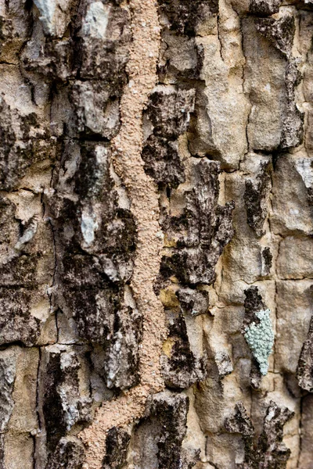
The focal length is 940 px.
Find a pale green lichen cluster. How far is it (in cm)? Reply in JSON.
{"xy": [260, 339], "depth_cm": 32.9}
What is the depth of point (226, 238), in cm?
32.1
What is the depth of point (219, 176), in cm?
32.2
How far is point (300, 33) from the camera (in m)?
0.326
